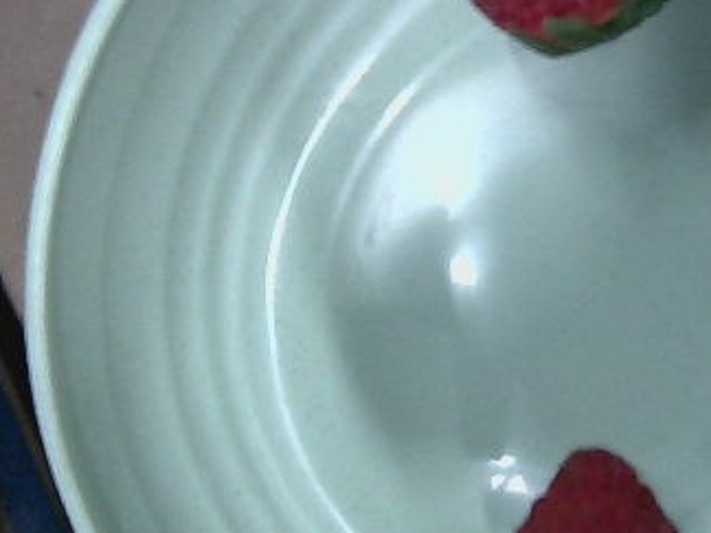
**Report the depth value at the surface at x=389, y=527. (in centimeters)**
18.2 centimeters

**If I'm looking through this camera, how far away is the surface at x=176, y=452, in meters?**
0.174 meters

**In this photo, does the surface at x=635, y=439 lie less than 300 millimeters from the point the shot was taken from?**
Yes

